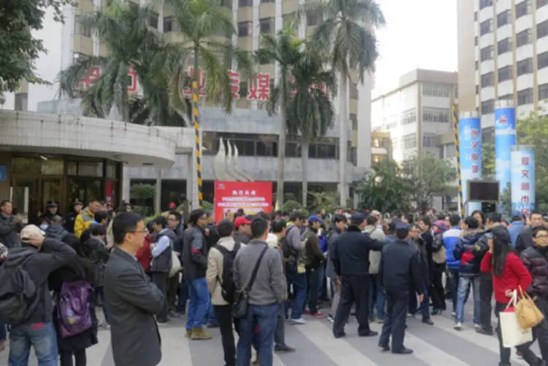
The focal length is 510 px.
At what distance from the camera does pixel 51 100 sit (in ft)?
109

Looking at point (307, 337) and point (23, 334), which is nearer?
point (23, 334)

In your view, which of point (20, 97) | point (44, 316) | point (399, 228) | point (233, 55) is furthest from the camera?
point (20, 97)

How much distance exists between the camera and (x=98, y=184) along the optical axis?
16109 millimetres

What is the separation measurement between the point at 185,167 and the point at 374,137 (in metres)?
37.7

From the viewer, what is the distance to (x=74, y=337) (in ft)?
15.0

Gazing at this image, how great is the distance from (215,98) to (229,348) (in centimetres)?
1615

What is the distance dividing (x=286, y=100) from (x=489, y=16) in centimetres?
3398

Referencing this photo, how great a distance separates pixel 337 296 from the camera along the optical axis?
7.85 meters

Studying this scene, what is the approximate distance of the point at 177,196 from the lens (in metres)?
37.1

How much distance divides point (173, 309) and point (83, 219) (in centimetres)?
234

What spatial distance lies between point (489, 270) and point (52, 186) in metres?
12.7

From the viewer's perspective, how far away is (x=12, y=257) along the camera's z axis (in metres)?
4.14

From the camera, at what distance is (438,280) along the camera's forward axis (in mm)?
8766

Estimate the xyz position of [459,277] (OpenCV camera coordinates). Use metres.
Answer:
(2.88, 1.47, 8.01)

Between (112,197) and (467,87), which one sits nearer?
(112,197)

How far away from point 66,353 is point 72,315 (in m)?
0.40

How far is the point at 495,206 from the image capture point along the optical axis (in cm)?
1822

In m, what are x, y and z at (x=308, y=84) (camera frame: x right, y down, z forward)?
(1.95, -5.52, 28.86)

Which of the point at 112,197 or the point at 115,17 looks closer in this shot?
the point at 112,197

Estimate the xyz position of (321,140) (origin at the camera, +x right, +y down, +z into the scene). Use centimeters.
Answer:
(339, -308, 3700)

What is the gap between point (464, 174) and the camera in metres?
25.5

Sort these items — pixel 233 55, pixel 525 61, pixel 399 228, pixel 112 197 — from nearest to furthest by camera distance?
pixel 399 228 → pixel 112 197 → pixel 233 55 → pixel 525 61
